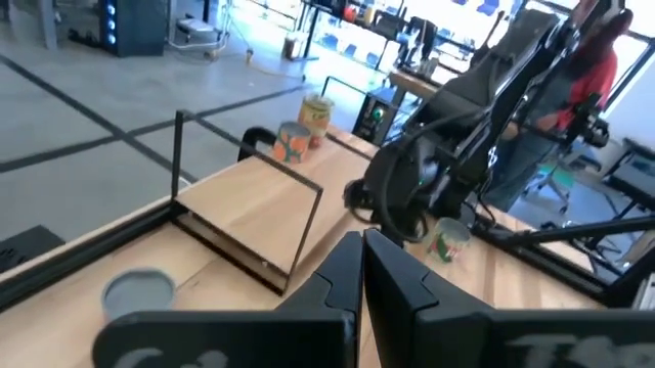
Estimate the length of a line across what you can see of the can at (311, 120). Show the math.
Real span ≈ 6.0 cm
Edge pixels: (299, 117), (327, 125)
Apparent span = sqrt((327 - 299)^2 + (125 - 117)^2) = 29 px
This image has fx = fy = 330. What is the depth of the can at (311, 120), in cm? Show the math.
Depth = focal length * real span / apparent span = 330 * 6.0 / 29 = 68.3 cm
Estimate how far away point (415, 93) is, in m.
1.892
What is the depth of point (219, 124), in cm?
256.3
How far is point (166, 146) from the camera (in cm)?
210.8
